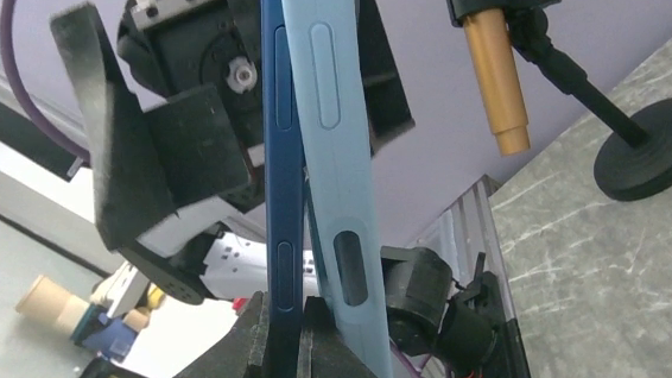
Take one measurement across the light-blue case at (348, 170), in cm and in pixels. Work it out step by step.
Physical size ≈ 1.2 cm
Opposite edges: (308, 174), (371, 169)
Apparent size = sqrt((371 - 308)^2 + (174 - 169)^2) = 63 px
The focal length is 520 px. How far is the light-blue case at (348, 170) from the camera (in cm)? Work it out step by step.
Depth = focal length * physical size / apparent size = 520 * 1.2 / 63 = 9.9 cm
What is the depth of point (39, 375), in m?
2.666
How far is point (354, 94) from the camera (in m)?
0.091
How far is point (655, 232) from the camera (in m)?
0.438
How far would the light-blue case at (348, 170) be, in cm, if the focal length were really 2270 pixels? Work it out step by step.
Depth = focal length * physical size / apparent size = 2270 * 1.2 / 63 = 43.2 cm
